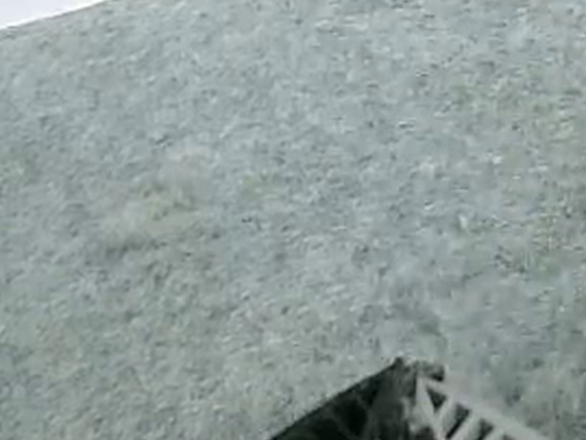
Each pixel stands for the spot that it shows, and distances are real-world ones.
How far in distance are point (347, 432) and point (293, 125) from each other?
229mm

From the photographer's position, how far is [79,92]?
1.315ft

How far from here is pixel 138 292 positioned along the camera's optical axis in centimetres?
30.4

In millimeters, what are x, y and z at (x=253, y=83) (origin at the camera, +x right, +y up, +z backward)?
(-14, 50, -371)

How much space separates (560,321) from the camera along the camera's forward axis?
0.802 feet

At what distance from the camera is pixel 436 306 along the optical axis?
0.859 feet

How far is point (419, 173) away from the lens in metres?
0.30

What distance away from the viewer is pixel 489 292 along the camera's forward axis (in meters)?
0.26

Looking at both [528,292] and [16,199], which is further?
[16,199]

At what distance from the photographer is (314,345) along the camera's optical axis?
26.6cm

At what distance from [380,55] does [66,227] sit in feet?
0.41

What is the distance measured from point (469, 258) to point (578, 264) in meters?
0.03

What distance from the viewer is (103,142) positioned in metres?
0.37

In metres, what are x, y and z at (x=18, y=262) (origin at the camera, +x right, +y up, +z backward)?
(-0.086, -0.014, -0.332)

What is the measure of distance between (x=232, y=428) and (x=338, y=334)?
3.7 cm

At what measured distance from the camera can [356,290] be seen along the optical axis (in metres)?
0.28

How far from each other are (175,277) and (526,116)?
12.1 centimetres

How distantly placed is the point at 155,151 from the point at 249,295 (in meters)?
0.09

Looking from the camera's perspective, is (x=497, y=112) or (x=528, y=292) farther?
(x=497, y=112)

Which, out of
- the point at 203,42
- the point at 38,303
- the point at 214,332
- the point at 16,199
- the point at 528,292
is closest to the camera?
the point at 528,292

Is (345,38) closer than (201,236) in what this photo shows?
No

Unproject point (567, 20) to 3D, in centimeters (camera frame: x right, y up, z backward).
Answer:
(9.7, 7.2, -34.3)

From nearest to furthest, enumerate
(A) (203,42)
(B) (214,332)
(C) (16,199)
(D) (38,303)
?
(B) (214,332) → (D) (38,303) → (C) (16,199) → (A) (203,42)
